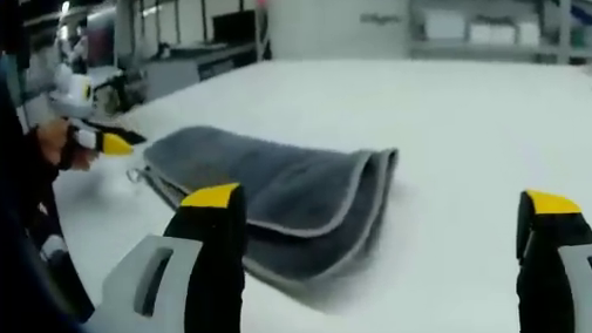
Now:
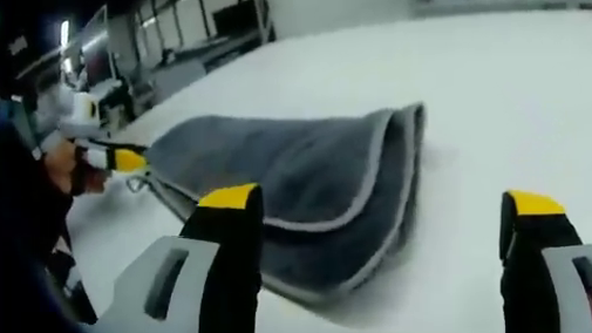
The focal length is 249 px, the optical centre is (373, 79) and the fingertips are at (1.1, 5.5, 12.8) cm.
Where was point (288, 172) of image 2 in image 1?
[284, 190]
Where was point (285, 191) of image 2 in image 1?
[280, 204]
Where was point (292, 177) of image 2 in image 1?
[287, 194]
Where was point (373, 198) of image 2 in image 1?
[348, 217]
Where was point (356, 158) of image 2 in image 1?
[340, 186]
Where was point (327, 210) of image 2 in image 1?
[312, 222]
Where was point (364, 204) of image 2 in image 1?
[342, 220]
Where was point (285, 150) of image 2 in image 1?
[282, 172]
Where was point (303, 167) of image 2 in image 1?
[296, 187]
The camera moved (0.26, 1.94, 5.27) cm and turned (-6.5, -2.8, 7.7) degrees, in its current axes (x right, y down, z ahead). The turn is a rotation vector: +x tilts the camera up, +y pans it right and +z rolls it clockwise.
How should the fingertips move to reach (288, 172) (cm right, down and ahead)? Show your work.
Same point in image 1: (284, 190)
Lens distortion: too large to triangulate
Depth ≈ 16.5 cm
Right of the camera ≈ -6.2 cm
Down from the camera ≈ 6.8 cm
From the fingertips = (right, down, depth) − fingertips = (-6.2, 6.8, 16.5) − (1.1, 5.5, 12.8) = (-7.3, 1.3, 3.7) cm
Between the fingers? no
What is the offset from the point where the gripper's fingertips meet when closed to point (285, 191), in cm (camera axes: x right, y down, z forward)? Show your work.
Same point in image 1: (280, 204)
Lens distortion: too large to triangulate
Depth ≈ 15.2 cm
Right of the camera ≈ -6.1 cm
Down from the camera ≈ 7.7 cm
From the fingertips = (right, down, depth) − fingertips = (-6.1, 7.7, 15.2) − (1.1, 5.5, 12.8) = (-7.2, 2.2, 2.4) cm
Between the fingers? no
